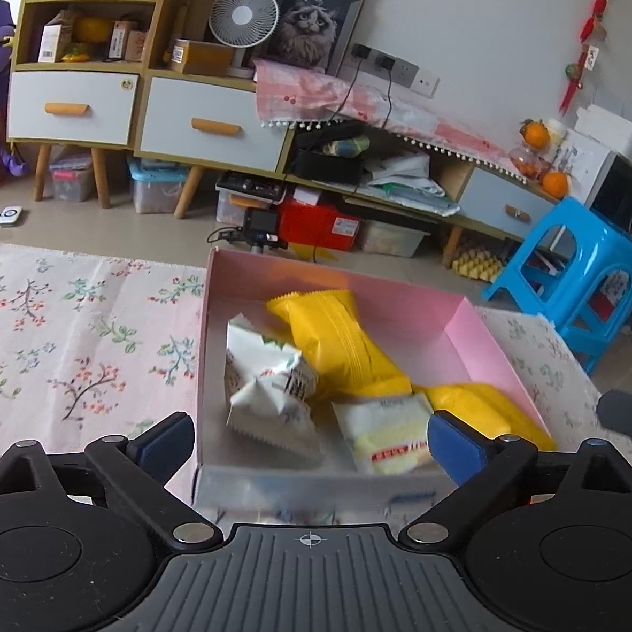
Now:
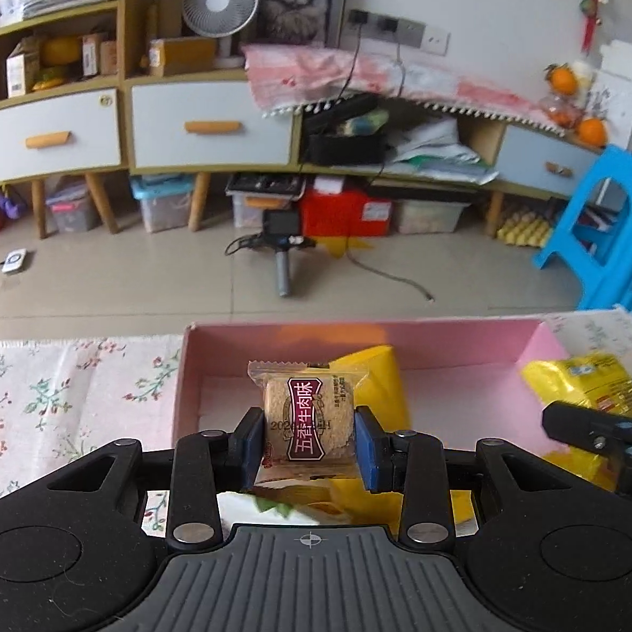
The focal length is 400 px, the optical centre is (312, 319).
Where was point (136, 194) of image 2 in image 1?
[133, 175]
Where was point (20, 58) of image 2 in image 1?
[57, 28]
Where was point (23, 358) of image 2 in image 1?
[63, 262]
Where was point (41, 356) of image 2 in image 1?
[79, 263]
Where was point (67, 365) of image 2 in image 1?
[102, 272]
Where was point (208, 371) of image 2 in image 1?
[219, 287]
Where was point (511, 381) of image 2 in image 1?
[441, 343]
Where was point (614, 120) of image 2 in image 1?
[577, 176]
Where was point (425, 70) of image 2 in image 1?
[410, 108]
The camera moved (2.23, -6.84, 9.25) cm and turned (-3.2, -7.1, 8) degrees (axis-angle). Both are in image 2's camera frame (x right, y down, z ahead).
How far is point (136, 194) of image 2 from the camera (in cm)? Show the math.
Same point in image 1: (133, 175)
Lens distortion: too large to triangulate
Depth ≈ 89.5 cm
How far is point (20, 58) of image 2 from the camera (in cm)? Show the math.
Same point in image 1: (57, 28)
Lens distortion: too large to triangulate
Depth ≈ 57.5 cm
